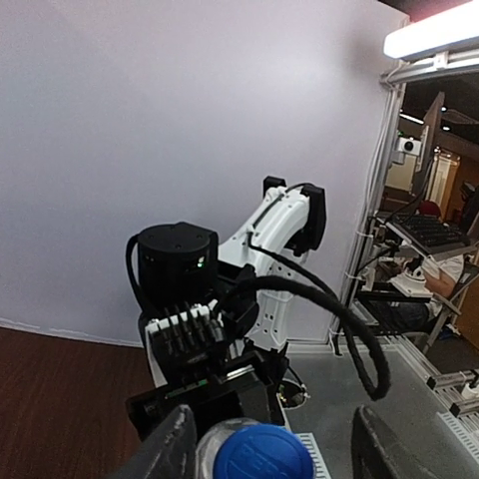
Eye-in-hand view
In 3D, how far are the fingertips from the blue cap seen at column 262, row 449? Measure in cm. 1.0 cm away.
